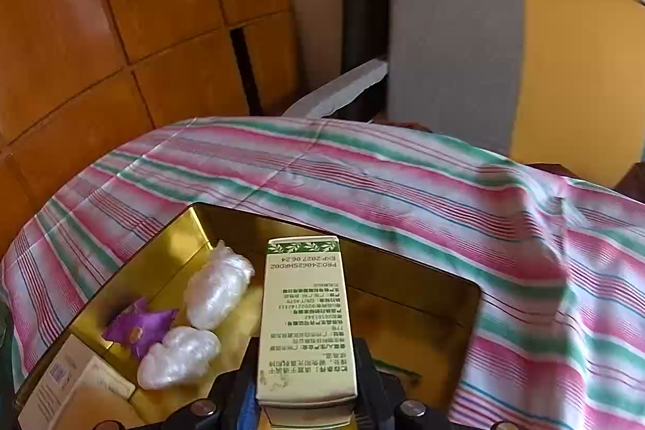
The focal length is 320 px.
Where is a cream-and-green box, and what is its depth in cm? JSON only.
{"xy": [304, 313], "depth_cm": 10.8}
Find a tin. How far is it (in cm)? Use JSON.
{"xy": [188, 240], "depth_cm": 31.4}
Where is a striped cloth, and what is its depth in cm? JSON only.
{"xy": [548, 262], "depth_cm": 21.1}
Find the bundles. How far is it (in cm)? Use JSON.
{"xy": [210, 308], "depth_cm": 24.1}
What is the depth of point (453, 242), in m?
0.27
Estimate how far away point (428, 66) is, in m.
0.70
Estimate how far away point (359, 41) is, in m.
0.82
